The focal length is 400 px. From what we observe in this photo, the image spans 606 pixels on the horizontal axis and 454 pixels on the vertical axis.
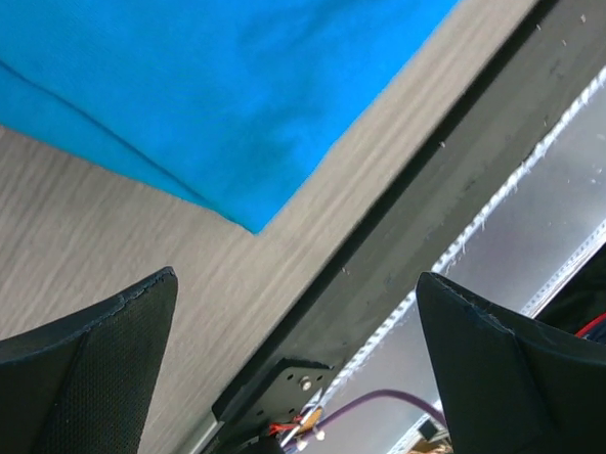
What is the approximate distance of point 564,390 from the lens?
6.7 centimetres

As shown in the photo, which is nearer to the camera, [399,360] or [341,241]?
[341,241]

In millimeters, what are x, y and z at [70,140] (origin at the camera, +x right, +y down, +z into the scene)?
(-78, -29, 134)

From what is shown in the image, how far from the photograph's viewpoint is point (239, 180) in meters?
0.169

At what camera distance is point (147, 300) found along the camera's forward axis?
0.400 ft

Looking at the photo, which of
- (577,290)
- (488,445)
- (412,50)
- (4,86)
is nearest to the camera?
(488,445)

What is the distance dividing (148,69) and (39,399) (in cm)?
10.2

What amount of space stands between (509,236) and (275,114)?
1.107ft

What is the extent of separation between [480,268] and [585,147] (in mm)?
155

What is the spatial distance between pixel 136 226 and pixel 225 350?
0.395 feet

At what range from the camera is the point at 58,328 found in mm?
90

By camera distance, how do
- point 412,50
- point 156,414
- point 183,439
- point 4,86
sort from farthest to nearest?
point 183,439 > point 156,414 > point 412,50 > point 4,86

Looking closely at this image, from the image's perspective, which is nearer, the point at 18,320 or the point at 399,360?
the point at 18,320

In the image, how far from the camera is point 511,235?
411 millimetres

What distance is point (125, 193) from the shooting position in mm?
164

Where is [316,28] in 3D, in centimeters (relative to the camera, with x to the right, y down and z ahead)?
(0.5, -7.2, 14.5)

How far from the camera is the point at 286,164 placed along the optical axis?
17.3 cm

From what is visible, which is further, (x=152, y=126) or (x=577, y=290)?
(x=577, y=290)

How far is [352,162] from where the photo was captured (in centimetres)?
22.5

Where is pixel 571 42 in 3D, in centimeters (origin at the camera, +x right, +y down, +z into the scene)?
(18.7, -12.8, 27.3)

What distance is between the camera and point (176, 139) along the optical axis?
149 millimetres

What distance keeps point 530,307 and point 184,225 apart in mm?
622

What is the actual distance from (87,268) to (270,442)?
231mm
